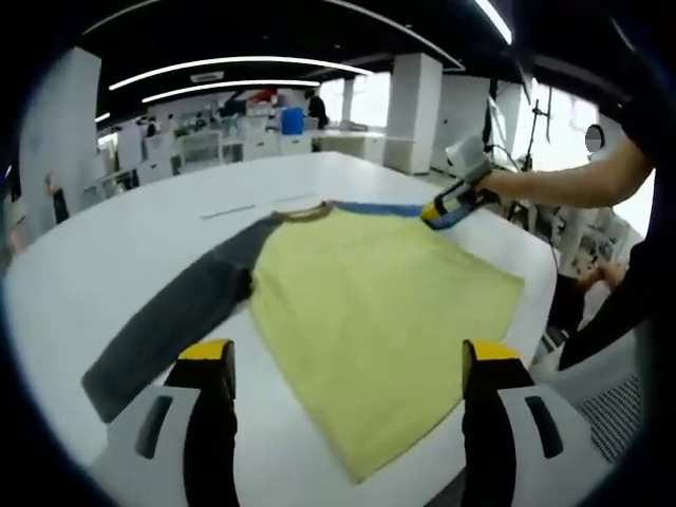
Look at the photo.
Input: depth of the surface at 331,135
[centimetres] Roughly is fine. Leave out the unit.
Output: 263
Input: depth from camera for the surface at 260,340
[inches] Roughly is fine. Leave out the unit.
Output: 8
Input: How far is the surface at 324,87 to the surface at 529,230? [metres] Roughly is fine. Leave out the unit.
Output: 6.69
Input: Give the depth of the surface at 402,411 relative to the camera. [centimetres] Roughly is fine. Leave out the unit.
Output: 15
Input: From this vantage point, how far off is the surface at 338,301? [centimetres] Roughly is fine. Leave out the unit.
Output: 26
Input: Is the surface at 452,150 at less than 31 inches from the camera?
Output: Yes
